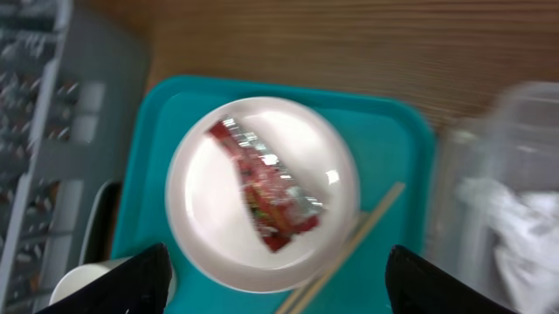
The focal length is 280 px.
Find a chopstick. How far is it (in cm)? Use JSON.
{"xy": [309, 290], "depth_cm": 27.4}
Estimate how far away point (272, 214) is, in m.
0.269
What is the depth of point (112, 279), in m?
0.067
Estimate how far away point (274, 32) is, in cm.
30.7
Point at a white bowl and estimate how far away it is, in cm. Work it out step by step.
Position in the image: (224, 249)
Opposite edges: (193, 263), (330, 125)
Span in pixels = √((330 - 193)² + (263 - 125)²) = 194 px
Real span ≈ 18.9 cm
Depth = focal length · real span / span in pixels = 280 · 18.9 / 194 = 27.3 cm
